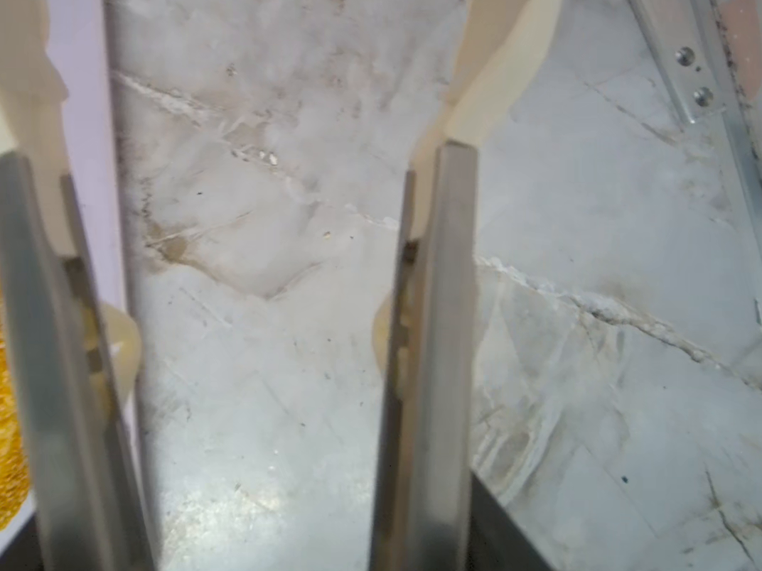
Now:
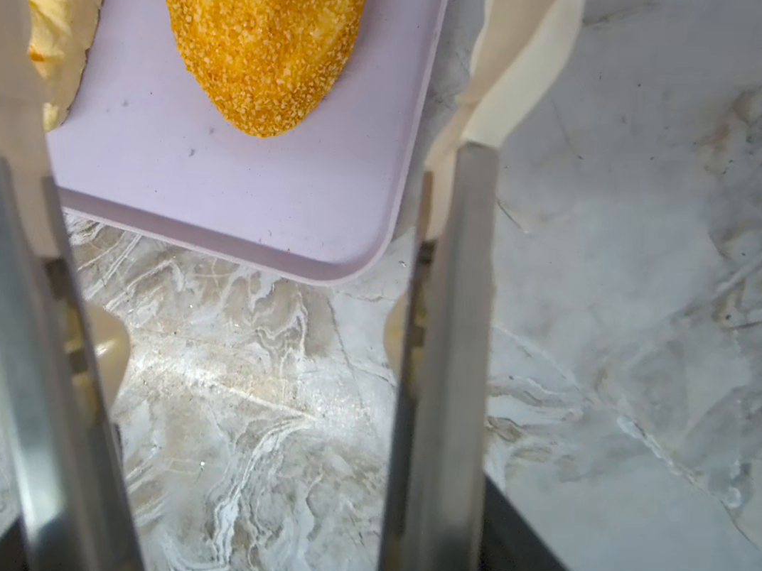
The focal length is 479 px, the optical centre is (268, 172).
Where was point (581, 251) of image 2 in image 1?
[332, 514]
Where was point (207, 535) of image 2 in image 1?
out of view
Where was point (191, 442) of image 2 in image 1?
out of view
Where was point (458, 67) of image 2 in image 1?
[169, 377]
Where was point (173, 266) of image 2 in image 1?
out of view
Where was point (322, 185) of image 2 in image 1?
hidden
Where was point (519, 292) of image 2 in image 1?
out of view
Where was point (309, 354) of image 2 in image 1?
out of view
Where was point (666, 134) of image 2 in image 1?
[366, 377]
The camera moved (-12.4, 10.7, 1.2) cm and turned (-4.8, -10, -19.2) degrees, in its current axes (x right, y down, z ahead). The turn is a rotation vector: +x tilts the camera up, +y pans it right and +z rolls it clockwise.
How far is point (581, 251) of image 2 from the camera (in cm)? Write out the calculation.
Match in image 1: (332, 514)
Lens distortion: small, but non-square pixels can throw off triangulation
Depth by eye: about 22.2 cm
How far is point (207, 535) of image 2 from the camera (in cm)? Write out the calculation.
Match in image 1: out of view, so can't triangulate
Depth by eye: about 25.3 cm
